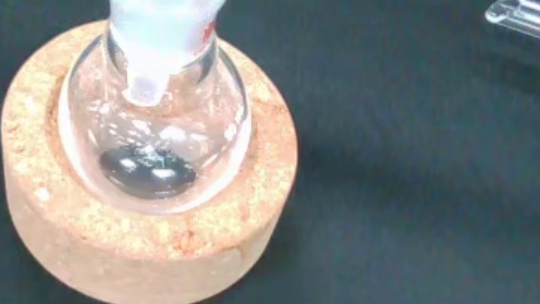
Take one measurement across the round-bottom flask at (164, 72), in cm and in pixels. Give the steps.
Actual size ≈ 4.2 cm
Edge pixels: (83, 52), (246, 94)
Size in the image = √((246 - 83)² + (94 - 52)²) = 168 px
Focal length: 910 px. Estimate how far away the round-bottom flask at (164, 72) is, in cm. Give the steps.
Distance = focal length × actual size / size in the image = 910 × 4.2 / 168 = 22.8 cm
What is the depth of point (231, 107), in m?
0.237
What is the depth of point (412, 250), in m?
0.279
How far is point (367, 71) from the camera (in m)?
0.309
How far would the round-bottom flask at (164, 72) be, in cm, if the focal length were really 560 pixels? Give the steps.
Distance = focal length × actual size / size in the image = 560 × 4.2 / 168 = 14.0 cm
